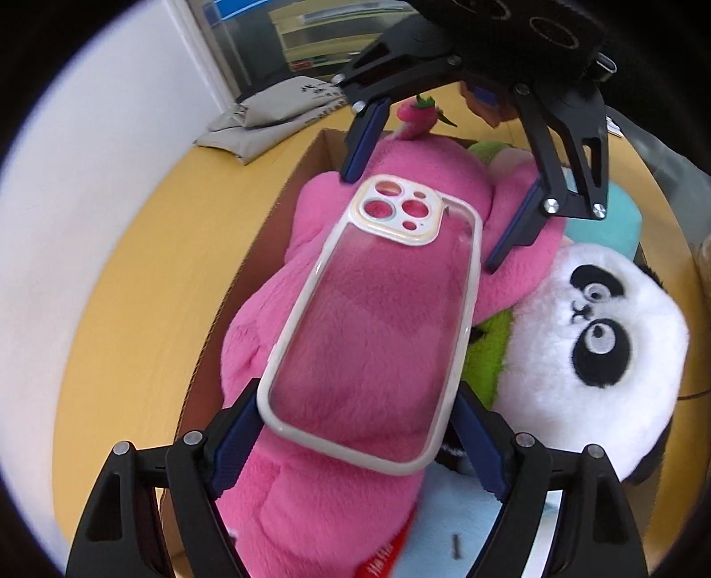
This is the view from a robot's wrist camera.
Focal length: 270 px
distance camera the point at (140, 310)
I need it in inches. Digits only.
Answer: 11.0
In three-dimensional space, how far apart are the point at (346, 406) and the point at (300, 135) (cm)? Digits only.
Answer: 46.0
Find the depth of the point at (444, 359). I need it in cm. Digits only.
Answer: 10.9
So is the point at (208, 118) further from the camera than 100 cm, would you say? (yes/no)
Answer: no
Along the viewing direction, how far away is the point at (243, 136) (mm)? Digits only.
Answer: 409
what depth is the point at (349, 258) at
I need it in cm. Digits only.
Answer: 12.4
